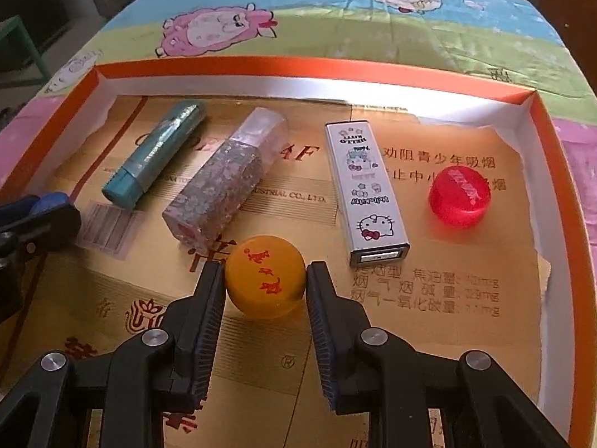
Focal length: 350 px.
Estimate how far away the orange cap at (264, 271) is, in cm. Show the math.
Physical span ≈ 3.0 cm
Endpoints: (263, 235), (267, 318)
Apparent span = sqrt((267 - 263)^2 + (318 - 235)^2) = 83 px
Depth = focal length * physical span / apparent span = 350 * 3.0 / 83 = 12.7 cm
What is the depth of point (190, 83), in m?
0.218
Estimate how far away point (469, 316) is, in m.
0.117
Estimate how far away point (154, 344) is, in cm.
7.6
